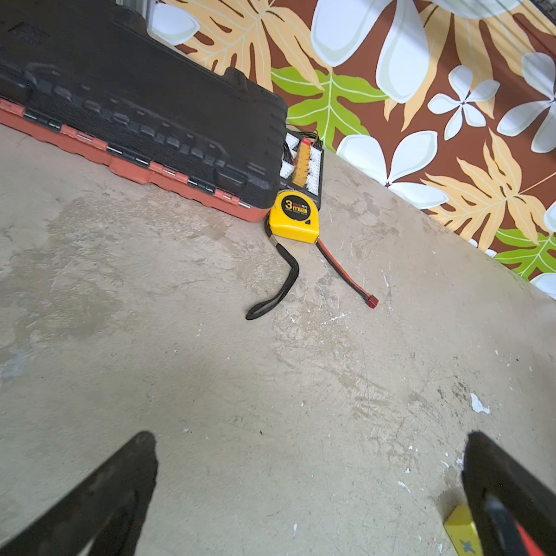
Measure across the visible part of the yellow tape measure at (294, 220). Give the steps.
Real size ≈ 5.6 cm
Edges: (291, 239), (301, 192)
Size in the image = sqrt((301 - 291)^2 + (239 - 192)^2) = 48 px
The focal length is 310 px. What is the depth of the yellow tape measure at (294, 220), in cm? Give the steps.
Distance = focal length * real size / size in the image = 310 * 5.6 / 48 = 36.2 cm
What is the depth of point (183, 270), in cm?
27.3
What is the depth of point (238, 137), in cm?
31.8
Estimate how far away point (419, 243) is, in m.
0.506
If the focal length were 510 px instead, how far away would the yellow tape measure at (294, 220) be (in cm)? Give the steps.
Distance = focal length * real size / size in the image = 510 * 5.6 / 48 = 59.5 cm
